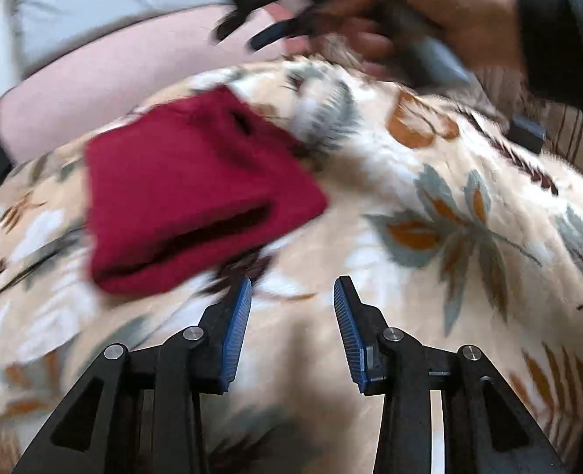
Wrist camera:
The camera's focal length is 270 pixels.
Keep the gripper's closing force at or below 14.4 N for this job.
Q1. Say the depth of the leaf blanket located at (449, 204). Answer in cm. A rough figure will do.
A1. 21

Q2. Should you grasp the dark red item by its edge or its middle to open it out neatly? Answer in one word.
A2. Edge

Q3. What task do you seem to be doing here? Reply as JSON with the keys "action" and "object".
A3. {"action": "folding", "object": "dark red cloth"}

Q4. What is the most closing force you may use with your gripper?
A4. 14.4 N

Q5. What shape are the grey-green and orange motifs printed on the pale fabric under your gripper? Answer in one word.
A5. Leaves

